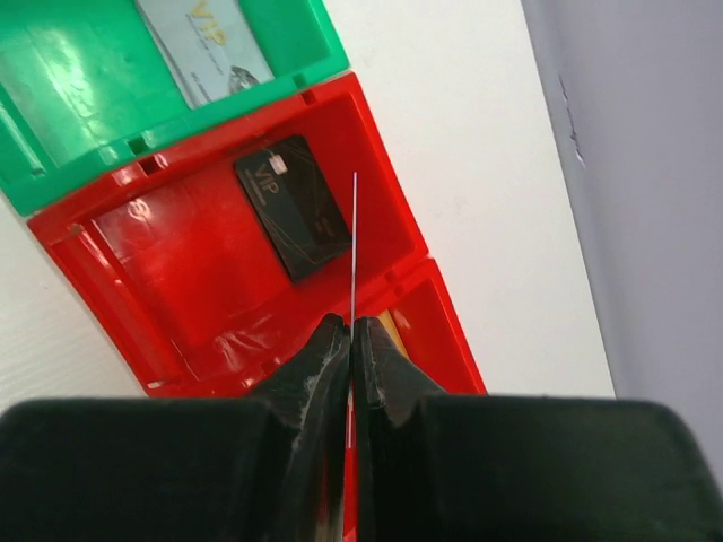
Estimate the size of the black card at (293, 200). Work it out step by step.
Actual size ~ 9.1 cm
Edge pixels: (266, 146), (325, 264)
Size in pixels = sqrt((325 - 266)**2 + (264 - 146)**2) = 132 px
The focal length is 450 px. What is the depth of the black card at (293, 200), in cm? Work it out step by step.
Depth = focal length * actual size / size in pixels = 450 * 9.1 / 132 = 31.0 cm
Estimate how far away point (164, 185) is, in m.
0.269
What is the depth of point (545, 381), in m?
0.480
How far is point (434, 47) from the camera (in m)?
0.380
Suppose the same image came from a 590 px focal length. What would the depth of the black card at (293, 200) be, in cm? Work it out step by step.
Depth = focal length * actual size / size in pixels = 590 * 9.1 / 132 = 40.7 cm
